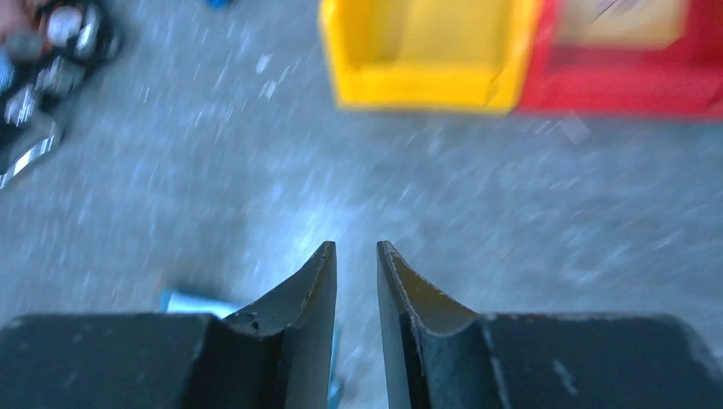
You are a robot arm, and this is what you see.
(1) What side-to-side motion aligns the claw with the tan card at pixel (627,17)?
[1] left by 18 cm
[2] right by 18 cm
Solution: 2
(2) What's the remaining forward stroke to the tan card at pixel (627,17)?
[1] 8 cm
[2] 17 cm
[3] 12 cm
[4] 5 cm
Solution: 2
